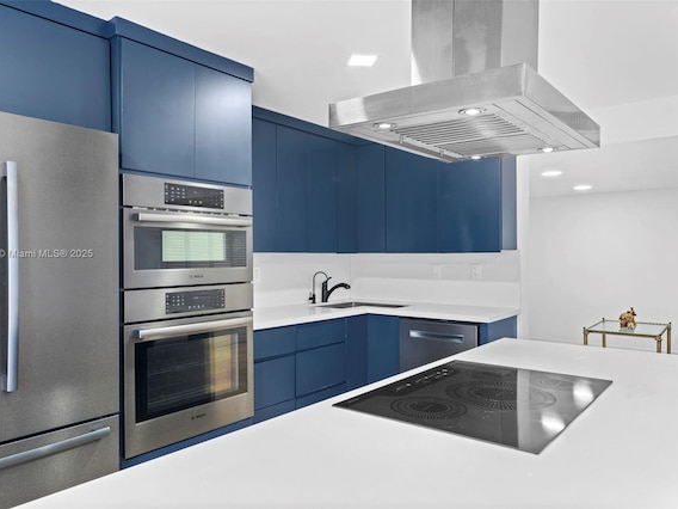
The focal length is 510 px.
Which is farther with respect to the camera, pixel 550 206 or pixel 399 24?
pixel 550 206

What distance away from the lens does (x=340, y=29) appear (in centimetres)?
239

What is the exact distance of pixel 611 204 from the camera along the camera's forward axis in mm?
7107

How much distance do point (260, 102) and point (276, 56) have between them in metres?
0.77

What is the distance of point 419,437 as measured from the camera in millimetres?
1150

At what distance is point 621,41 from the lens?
2.57m

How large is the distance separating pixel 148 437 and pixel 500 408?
1644 millimetres

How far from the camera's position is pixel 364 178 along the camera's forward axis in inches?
177

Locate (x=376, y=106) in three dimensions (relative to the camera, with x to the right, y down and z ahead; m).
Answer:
(0.10, -0.41, 1.41)

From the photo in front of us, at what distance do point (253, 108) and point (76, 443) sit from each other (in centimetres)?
239

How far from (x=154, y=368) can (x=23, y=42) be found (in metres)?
1.47

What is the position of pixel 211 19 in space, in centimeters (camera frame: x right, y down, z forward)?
(-58, -107, 230)

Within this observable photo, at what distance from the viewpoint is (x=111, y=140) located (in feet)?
6.82

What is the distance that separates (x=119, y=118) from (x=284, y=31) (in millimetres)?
871

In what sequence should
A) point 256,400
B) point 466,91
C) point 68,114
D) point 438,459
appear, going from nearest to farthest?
point 438,459 < point 466,91 < point 68,114 < point 256,400

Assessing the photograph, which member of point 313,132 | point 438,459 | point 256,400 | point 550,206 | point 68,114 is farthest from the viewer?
point 550,206

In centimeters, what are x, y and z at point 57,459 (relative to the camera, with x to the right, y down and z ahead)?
(-106, 77, 190)

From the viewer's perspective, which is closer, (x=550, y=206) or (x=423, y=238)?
(x=423, y=238)

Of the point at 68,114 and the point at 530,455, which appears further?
the point at 68,114

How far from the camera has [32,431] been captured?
5.96 feet

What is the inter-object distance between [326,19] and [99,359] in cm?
175

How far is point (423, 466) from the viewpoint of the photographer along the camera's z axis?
99 centimetres

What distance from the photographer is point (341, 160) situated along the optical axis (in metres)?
4.41
